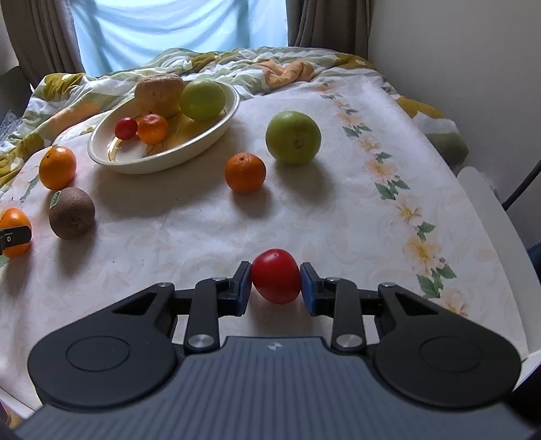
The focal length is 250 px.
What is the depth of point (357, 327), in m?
0.063
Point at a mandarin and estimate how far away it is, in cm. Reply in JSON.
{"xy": [245, 172], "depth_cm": 20.7}
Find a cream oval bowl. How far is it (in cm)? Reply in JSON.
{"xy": [210, 142], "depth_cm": 24.7}
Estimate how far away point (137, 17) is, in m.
0.993
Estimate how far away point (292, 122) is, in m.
0.217
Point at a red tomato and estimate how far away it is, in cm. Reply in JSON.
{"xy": [276, 280], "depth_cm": 12.7}
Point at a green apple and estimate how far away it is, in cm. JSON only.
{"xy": [292, 137], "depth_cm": 21.8}
